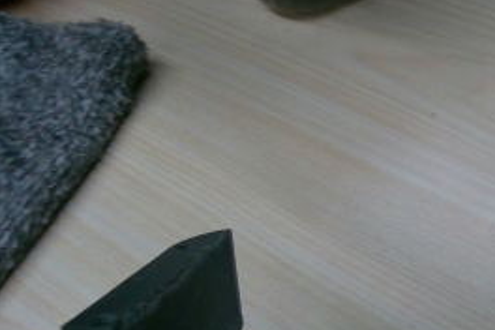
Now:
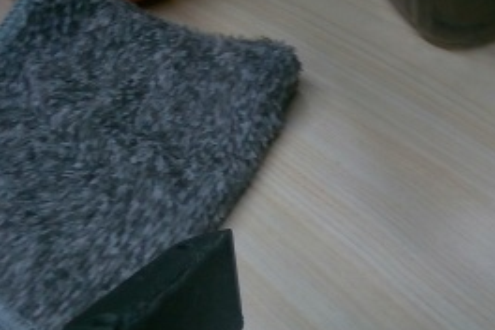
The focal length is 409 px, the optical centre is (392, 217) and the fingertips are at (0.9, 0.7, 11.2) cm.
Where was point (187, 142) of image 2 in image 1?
[26, 125]
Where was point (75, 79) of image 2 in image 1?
out of view
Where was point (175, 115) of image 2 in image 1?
[14, 102]
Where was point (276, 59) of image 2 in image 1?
[114, 38]
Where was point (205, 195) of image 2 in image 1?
[43, 171]
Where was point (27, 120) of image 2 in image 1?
out of view
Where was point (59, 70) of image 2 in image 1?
out of view
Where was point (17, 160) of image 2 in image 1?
out of view
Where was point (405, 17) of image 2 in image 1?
out of view
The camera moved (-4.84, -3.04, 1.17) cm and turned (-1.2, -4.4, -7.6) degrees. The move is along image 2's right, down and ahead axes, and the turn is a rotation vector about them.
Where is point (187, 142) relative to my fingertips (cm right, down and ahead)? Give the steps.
Same point in image 1: (26, 125)
Lens distortion: small
Corrected for the turn = (26, 125) rotated by (1.2, 4.4, 7.6) degrees = (92, 79)
Disparity in x = 92 - 187 = -95 px
Pixels from centre = 92 - 392 = -300 px
Depth = (focal length · move right - pixels from centre · move ahead) / disparity = (409 · (-4.84) - (-300) · 1.17) / (-95) = (-1979.56 - (-351)) / (-95) = -1628.56 / (-95) = 17.1 cm
Right of the camera = (x - centre x) · depth / focal length = (187 - 392) · 17.1 / 409 = -8.6 cm
Down from the camera = (y - centre y) · depth / focal length = (142 - 217) · 17.1 / 409 = -3.1 cm
From the fingertips = (right, down, depth) - fingertips = (-8.6, -3.1, 17.1) - (0.9, 0.7, 11.2) = (-9.5, -3.8, 5.9) cm
Between the fingers? no
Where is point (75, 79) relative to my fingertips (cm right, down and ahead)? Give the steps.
Same point in image 1: out of view, so can't triangulate
Depth by eye ≈ 18.6 cm
Right of the camera ≈ -14.6 cm
Down from the camera ≈ -6.3 cm
From the fingertips = (right, down, depth) - fingertips = (-14.6, -6.3, 18.6) - (0.9, 0.7, 11.2) = (-15.5, -7.0, 7.4) cm
Between the fingers? no
